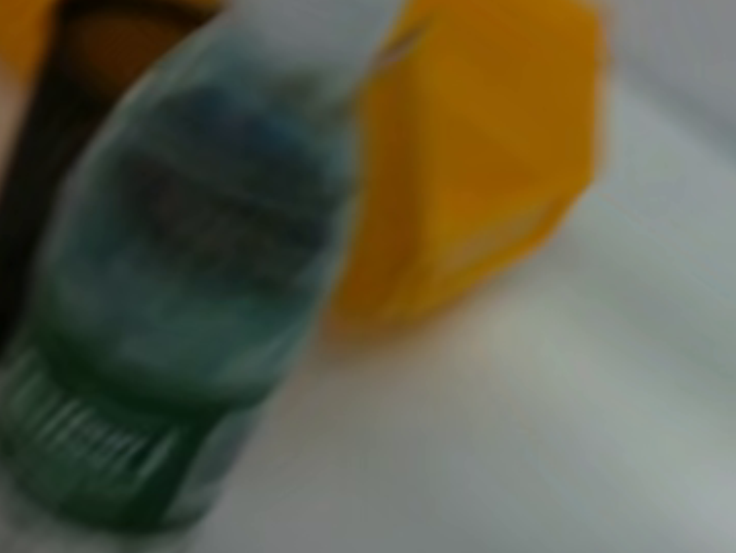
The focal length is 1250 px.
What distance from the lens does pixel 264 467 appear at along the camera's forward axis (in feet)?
1.239

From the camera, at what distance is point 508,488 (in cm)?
42.1

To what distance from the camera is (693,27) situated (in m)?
0.805

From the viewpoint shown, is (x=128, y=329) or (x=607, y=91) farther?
(x=607, y=91)

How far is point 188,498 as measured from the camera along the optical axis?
29.4 cm

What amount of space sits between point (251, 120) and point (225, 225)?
22 millimetres

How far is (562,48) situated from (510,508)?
0.619ft

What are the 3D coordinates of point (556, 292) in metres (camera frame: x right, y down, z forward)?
(0.083, 0.007, 0.548)

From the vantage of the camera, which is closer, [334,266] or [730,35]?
[334,266]

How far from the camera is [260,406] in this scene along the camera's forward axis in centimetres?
28.9

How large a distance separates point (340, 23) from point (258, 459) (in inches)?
7.16

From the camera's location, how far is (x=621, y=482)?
0.454m

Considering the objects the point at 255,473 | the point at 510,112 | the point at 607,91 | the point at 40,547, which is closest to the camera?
the point at 40,547

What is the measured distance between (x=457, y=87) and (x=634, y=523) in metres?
0.194

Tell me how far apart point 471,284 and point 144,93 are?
0.234 m

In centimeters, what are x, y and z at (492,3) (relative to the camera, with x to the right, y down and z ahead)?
(5.0, -11.0, 50.4)

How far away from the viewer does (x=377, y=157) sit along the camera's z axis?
0.404 meters

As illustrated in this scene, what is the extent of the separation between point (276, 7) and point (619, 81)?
61.4 cm

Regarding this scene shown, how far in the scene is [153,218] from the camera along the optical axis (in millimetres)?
253

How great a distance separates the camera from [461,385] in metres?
0.457

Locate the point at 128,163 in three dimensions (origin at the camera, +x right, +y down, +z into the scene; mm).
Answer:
(-47, -22, 253)

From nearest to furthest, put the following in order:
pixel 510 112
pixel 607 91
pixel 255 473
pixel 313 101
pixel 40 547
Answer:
pixel 313 101 → pixel 40 547 → pixel 255 473 → pixel 510 112 → pixel 607 91

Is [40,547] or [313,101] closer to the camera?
[313,101]
